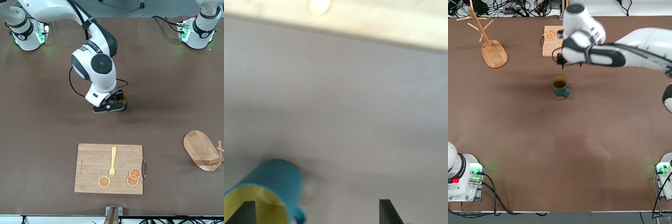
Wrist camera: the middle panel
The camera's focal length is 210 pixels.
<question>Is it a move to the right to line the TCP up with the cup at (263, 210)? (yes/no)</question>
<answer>no</answer>
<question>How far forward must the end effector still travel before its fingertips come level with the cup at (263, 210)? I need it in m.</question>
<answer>0.112 metres</answer>
